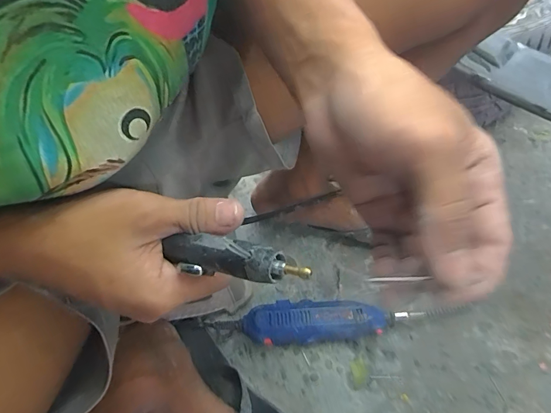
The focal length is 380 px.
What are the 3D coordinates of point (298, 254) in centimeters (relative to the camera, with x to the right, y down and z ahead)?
(3.7, 7.7, 60.3)

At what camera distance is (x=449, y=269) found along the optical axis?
15.8 centimetres

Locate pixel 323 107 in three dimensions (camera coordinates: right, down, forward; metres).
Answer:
(0.026, -0.053, 0.202)

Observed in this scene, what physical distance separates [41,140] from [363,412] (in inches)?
18.99

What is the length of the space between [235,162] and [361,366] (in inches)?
13.06

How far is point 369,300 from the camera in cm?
54.2

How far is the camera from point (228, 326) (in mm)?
525

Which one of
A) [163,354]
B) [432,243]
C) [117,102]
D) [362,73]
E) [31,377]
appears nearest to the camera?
[432,243]

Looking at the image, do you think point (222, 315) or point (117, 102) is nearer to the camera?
point (117, 102)

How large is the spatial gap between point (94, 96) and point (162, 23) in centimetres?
5.1

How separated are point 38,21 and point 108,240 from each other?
0.107 metres

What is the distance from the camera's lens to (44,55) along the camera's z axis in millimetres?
175

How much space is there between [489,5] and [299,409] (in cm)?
49.4

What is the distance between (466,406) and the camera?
1.598ft

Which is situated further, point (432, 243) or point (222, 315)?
point (222, 315)

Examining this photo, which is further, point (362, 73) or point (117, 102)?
point (117, 102)

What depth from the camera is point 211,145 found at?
1.209 feet

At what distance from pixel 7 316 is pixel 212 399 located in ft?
0.885

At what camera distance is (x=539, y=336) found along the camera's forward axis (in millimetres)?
529

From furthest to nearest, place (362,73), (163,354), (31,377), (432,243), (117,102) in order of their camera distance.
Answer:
(163,354) > (31,377) > (117,102) > (362,73) > (432,243)

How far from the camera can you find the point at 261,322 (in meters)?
0.504

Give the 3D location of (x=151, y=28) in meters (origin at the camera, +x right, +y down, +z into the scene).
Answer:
(-0.063, -0.090, 0.195)

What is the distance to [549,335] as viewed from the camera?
0.528 m
